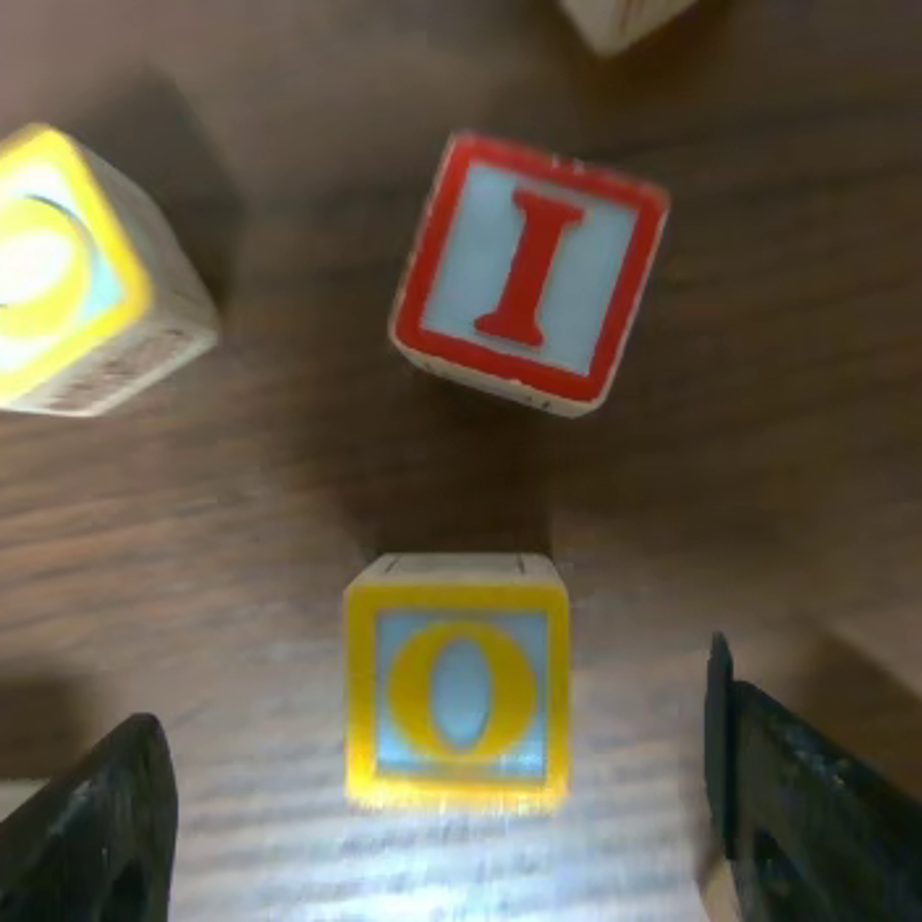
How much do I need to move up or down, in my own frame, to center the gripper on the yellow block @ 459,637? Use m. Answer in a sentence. It's 0.005 m up.
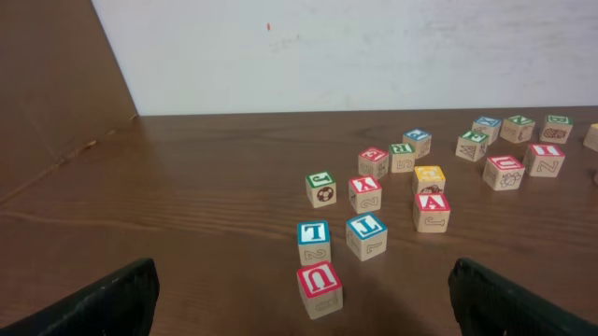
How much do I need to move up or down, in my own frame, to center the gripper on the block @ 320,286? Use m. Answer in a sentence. It's 0.121 m down.
